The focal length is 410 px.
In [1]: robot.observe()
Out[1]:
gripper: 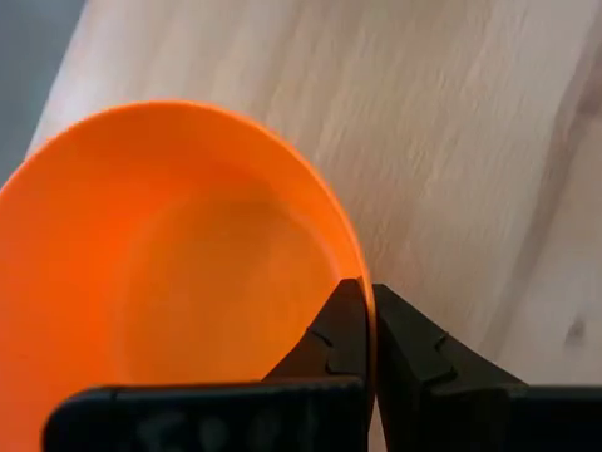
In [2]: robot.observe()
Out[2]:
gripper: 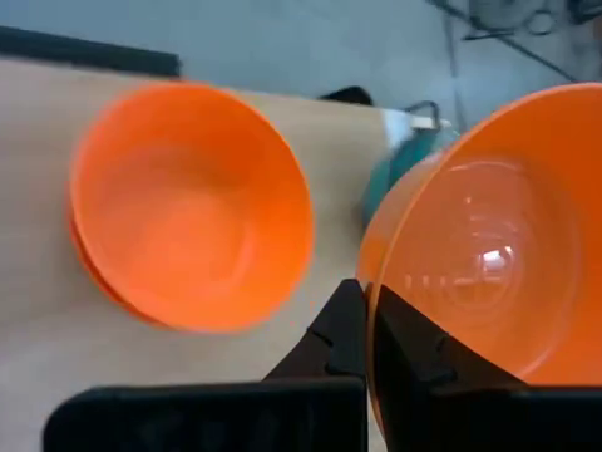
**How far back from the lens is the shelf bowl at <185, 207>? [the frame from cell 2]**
It's 273 millimeters away.

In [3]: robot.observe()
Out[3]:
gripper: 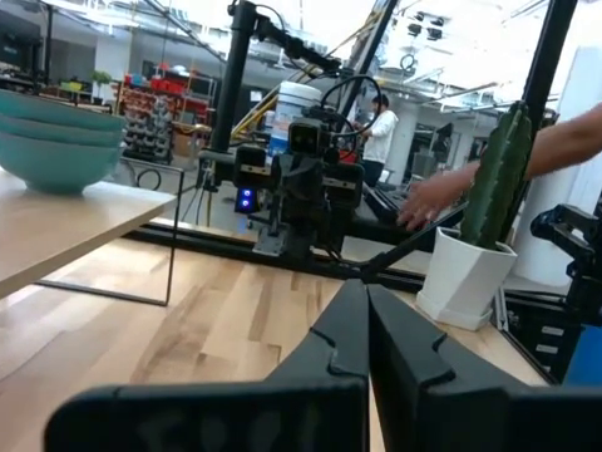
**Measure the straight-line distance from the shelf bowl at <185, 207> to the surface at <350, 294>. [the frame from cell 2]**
Somewhere around 200 millimeters.

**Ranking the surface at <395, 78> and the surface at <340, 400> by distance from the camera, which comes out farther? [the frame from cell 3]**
the surface at <395, 78>

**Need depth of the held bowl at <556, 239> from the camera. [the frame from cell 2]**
That's 142 millimeters.

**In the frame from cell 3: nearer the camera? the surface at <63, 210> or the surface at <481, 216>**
That's the surface at <63, 210>.

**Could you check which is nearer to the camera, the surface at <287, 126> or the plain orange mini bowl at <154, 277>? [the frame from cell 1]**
The plain orange mini bowl at <154, 277>.

